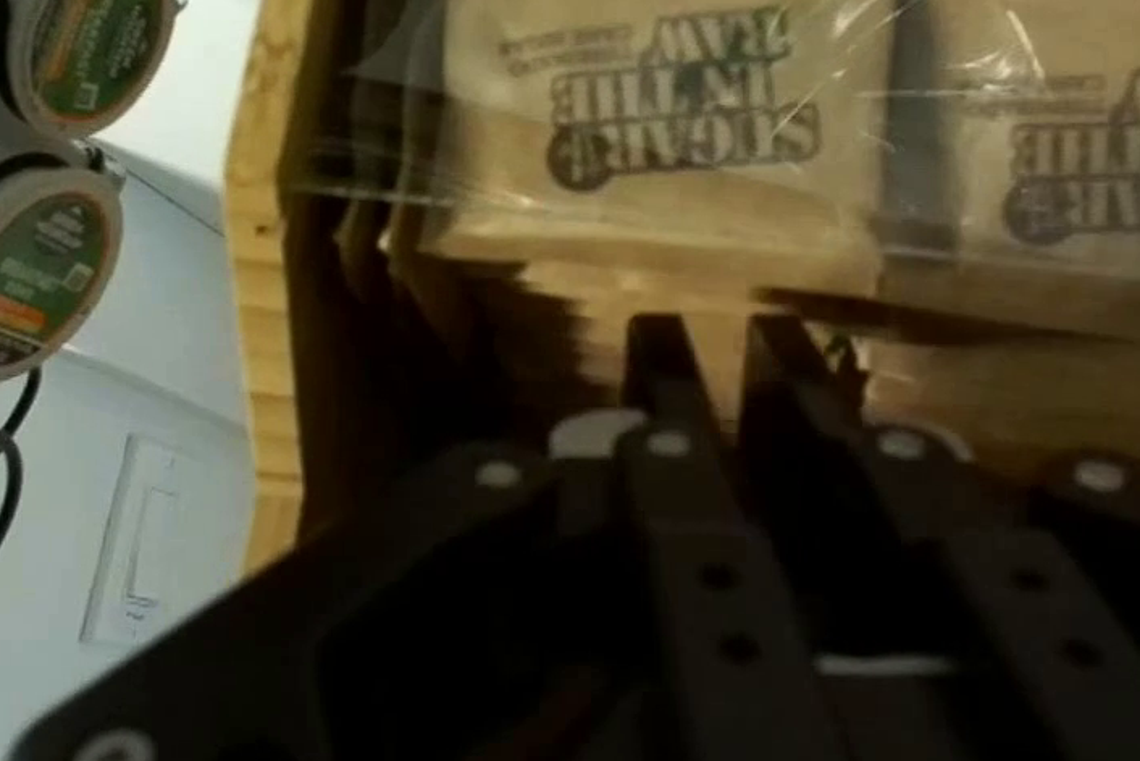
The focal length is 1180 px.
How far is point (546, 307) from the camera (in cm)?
19.7
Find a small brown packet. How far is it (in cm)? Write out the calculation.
Pixel: (662, 60)
Opposite edges: (447, 91), (880, 121)
Size in the image = sqrt((880 - 447)^2 + (121 - 91)^2) = 434 px
Real size: about 5.9 cm
Distance from the camera = focal length * real size / size in the image = 1180 * 5.9 / 434 = 16.0 cm
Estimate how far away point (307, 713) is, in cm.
8.9
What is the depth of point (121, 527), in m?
0.685
